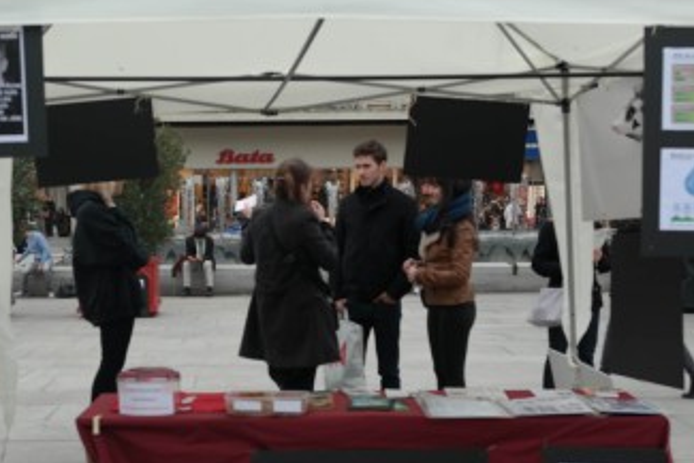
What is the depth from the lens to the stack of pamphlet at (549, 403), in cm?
456.2
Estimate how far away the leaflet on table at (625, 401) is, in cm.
456.6
